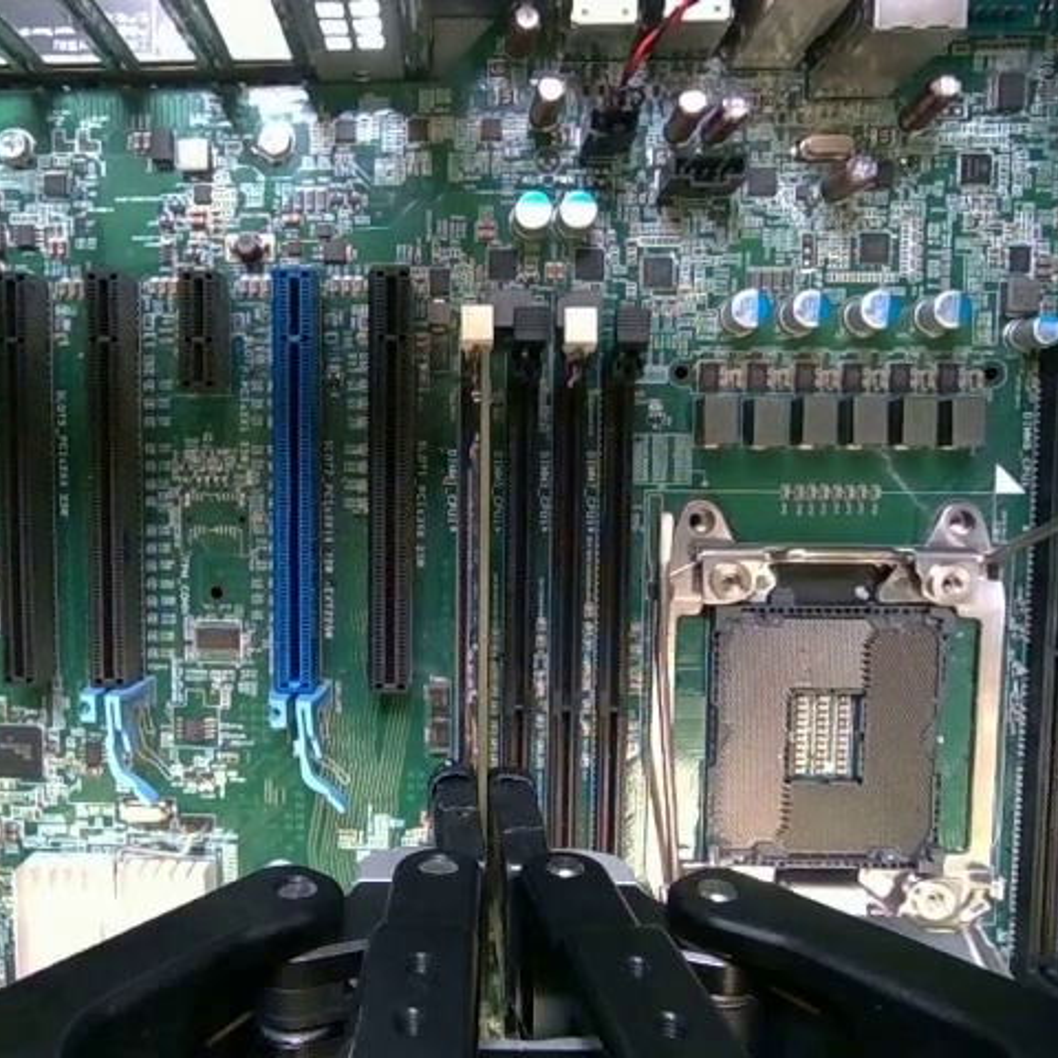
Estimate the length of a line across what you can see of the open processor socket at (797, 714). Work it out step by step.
Physical size ≈ 7.8 cm
Opposite edges: (651, 712), (999, 718)
Apparent size = √((999 − 651)² + (718 − 712)²) = 348 px
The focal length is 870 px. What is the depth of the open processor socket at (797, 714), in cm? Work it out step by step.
Depth = focal length × physical size / apparent size = 870 × 7.8 / 348 = 19.5 cm
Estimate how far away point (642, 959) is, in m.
0.085
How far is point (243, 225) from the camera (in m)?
0.191
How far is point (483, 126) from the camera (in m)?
0.188
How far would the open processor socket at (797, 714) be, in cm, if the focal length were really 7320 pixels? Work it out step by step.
Depth = focal length × physical size / apparent size = 7320 × 7.8 / 348 = 164.1 cm
